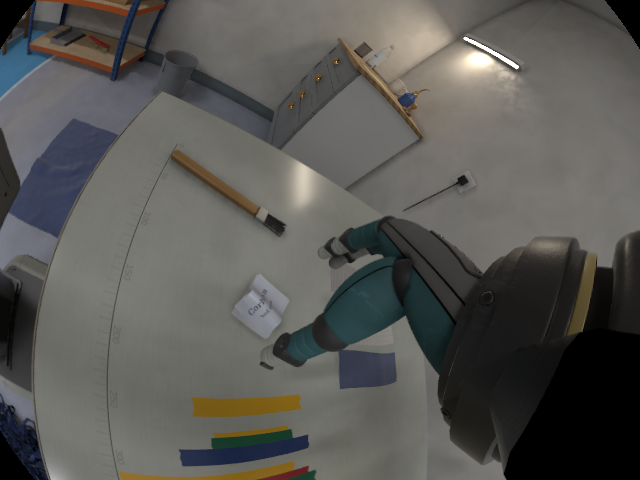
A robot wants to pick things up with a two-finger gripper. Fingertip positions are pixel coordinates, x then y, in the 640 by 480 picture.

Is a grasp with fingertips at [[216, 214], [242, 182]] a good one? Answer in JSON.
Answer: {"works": true}

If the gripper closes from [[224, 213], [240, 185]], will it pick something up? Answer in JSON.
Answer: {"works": true}

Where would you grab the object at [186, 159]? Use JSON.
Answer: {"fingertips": [[221, 205], [233, 185]]}

